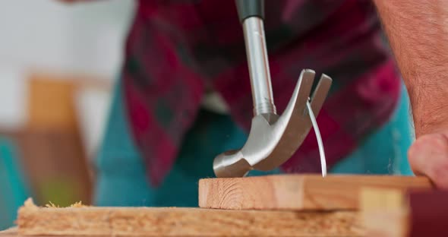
How much distance lies between the hammer head near (276,131) and the light wooden plank near (297,191), point to point? Use a full sentence.
Answer:
distance from the hammer head near (276,131) to the light wooden plank near (297,191) is roughly 15.0 cm
is the camera less than 100 cm away from the hammer head near (276,131)
Reply YES or NO.
Answer:
YES.
What's the 3D distance the spot at (443,30) to the spot at (446,143)? Use a full sentence.
Answer:
The actual distance between the spot at (443,30) and the spot at (446,143) is close to 20.3 cm.
Find the depth of the spot at (225,199). Use a full sentence.
Answer:
In camera coordinates, the spot at (225,199) has a depth of 73.9 cm.
Which has the larger depth value, the spot at (325,196) or the spot at (443,30)? Use a full sentence.
Answer:
Of the spot at (325,196) and the spot at (443,30), the one with the larger depth is the spot at (443,30).
How far is the spot at (225,199) away from the spot at (325,196)? Use a full sentence.
Answer:
The spot at (325,196) lies at a distance from the spot at (225,199) of about 16.3 cm.
Camera distance of the light wooden plank near (297,191)? Use a full sentence.
Answer:
The distance between the camera and the light wooden plank near (297,191) comes out to 59.6 cm.
